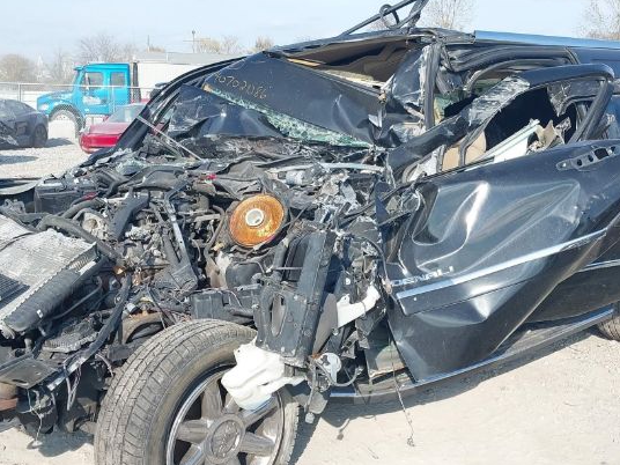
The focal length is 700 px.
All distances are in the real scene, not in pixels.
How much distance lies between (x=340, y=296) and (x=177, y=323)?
0.77m

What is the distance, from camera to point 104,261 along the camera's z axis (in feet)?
10.4

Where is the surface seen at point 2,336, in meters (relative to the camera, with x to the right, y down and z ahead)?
(-1.39, 0.47, 3.13)

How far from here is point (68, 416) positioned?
108 inches

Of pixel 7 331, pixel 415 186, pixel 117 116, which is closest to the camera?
pixel 7 331

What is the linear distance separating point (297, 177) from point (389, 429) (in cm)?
143

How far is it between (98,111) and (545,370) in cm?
2236

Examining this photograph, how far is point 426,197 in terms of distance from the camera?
3240 millimetres

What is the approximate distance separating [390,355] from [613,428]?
146 cm

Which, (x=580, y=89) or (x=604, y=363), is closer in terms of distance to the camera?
(x=580, y=89)

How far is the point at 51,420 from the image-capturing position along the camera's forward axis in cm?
267

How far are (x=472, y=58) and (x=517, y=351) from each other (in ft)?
5.52

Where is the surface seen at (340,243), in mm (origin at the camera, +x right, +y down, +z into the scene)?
(129, 48, 2959)

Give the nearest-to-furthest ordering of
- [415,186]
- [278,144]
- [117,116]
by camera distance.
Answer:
[415,186]
[278,144]
[117,116]

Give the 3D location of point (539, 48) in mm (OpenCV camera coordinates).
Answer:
(1359, -1088, 4262)

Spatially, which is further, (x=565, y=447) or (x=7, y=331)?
(x=565, y=447)

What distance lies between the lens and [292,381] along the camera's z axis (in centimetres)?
283

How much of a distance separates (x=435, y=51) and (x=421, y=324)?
1.76 m

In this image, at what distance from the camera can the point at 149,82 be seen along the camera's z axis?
28208 millimetres

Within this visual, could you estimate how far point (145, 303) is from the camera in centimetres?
320

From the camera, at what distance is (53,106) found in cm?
2435

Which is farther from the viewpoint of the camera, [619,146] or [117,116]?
[117,116]

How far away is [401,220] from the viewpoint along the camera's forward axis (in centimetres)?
321
